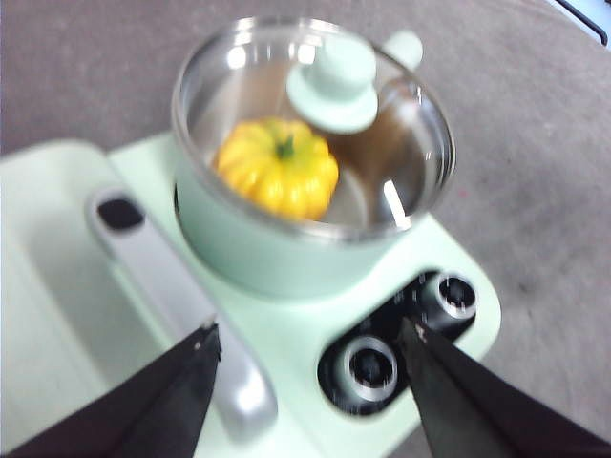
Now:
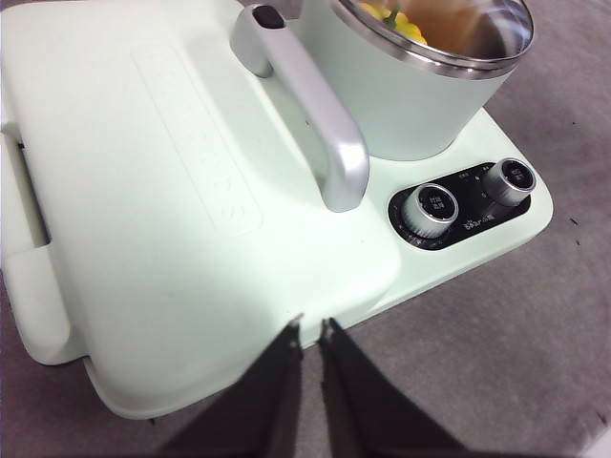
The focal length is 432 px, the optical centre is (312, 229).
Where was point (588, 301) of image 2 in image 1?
[549, 385]
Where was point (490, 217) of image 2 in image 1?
hidden
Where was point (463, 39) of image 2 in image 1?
[376, 138]
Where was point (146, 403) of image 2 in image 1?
out of view
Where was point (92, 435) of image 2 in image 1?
out of view
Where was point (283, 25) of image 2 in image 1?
[140, 217]
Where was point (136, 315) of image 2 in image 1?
out of view
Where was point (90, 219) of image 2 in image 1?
out of view
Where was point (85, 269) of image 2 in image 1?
out of view
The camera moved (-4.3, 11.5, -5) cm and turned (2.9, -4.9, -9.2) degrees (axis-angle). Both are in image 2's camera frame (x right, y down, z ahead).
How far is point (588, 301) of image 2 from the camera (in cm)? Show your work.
In image 1: (549, 385)
Lens distortion: small
Corrected for the turn = (549, 385) rotated by (-2.9, 4.9, 9.2) degrees = (573, 461)
Parallax in y = 461 - 301 = 160 px
Pixels from centre = 461 - 229 = 232 px
Depth = (focal length × move down - pixels from centre × move ahead) / parallax = (432 × 11.5 - 232 × (-5)) / 160 = (4968 - (-1160)) / 160 = 6128 / 160 = 38.3 cm
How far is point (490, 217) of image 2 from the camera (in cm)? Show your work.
In image 1: hidden, so can't triangulate
Depth ≈ 32.4 cm
